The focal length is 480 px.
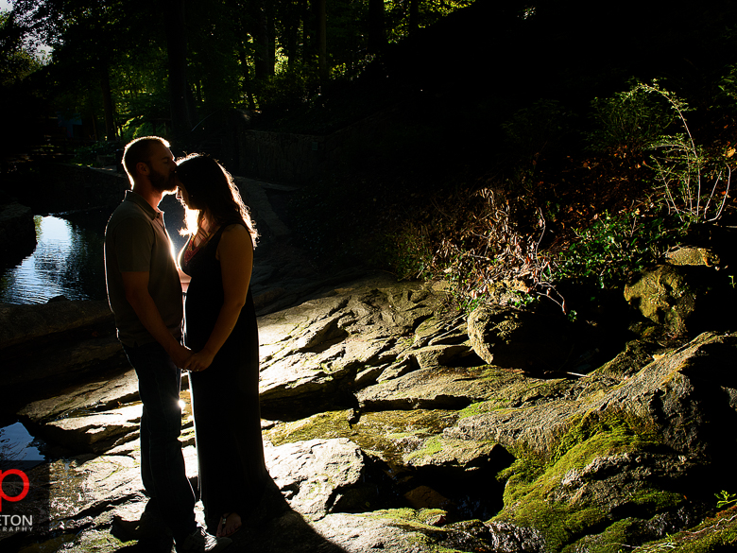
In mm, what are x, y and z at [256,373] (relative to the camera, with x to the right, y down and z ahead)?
(-589, 513, 2514)

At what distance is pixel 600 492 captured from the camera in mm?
2189

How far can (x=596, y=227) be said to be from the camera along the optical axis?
4438mm

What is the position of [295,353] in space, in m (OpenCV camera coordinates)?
(-0.75, 0.78, 4.89)

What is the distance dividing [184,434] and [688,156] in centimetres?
502

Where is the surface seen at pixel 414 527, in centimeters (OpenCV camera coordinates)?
(22, 119, 227)

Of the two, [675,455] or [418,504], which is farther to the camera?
[418,504]

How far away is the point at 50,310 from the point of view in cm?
537

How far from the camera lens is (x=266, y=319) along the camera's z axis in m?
5.96

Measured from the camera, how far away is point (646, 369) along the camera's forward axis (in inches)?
110

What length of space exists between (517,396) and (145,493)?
2549 mm

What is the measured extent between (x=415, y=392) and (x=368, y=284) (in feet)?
9.27

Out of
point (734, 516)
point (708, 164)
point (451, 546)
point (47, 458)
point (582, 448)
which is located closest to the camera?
point (734, 516)

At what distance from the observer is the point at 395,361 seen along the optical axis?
4480mm

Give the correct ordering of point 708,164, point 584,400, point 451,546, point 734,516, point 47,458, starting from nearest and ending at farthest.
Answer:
point 734,516
point 451,546
point 584,400
point 47,458
point 708,164

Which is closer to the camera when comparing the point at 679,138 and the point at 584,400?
the point at 584,400

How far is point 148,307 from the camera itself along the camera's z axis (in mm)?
2211

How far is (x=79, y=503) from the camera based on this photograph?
2837 millimetres

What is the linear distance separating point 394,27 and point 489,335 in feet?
68.6

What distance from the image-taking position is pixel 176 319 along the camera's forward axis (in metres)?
2.46

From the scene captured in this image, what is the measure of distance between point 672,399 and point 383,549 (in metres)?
1.55

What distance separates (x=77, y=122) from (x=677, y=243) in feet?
178

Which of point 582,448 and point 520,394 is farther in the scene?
point 520,394
